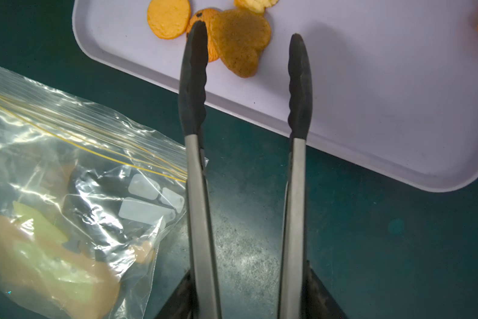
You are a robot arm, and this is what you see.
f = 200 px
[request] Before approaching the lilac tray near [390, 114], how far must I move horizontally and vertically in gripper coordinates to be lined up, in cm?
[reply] Move the gripper 11.8 cm to the right and 4.7 cm up.
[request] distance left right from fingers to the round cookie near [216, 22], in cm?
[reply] 2.9 cm to the left.
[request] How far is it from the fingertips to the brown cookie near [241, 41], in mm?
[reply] 171 mm in a straight line.
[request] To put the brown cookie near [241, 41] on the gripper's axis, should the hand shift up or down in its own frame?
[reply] Shift up.
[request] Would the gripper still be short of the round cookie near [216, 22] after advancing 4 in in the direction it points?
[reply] yes
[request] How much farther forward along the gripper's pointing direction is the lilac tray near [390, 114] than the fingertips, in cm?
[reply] 11.0 cm ahead.
